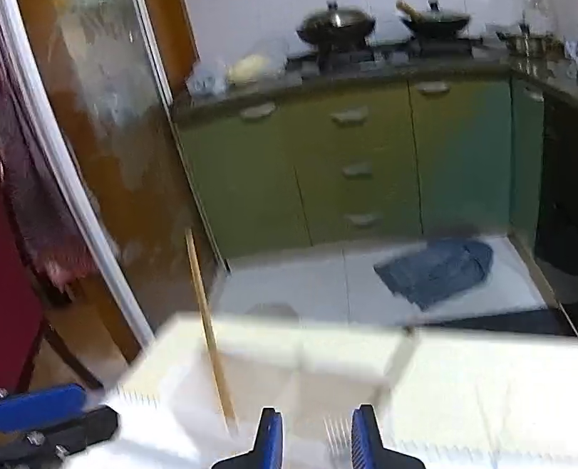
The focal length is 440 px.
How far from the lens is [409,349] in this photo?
45.6cm

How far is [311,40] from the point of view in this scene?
165.0 centimetres

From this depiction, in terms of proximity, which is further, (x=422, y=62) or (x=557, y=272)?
(x=422, y=62)

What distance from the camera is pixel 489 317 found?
4.640 ft

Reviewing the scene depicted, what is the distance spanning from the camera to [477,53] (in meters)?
1.593

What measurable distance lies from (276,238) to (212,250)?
288 mm

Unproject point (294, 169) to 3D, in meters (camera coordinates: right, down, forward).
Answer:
(0.021, -0.257, 1.709)

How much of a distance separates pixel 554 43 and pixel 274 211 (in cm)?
146.3

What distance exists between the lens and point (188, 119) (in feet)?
5.340

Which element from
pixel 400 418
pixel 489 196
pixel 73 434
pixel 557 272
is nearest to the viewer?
pixel 73 434

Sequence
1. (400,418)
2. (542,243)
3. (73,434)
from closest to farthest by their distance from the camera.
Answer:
(73,434) < (400,418) < (542,243)

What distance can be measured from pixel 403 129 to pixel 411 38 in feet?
1.775

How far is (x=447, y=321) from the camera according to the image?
57.44 inches

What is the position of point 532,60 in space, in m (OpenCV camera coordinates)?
(0.923, -0.729, 1.441)

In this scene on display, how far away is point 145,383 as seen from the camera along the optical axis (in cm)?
50.4

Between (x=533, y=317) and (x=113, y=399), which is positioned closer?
(x=113, y=399)

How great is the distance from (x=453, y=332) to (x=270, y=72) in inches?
49.00

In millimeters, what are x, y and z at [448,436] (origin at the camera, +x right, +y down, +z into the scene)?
(146, 180, 350)

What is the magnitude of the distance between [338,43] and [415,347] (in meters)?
1.478

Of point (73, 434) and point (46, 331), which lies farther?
point (46, 331)

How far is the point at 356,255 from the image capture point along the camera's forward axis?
1911 millimetres

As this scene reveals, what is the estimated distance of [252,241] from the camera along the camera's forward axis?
192.1 cm

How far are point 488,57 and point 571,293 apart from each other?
0.958m
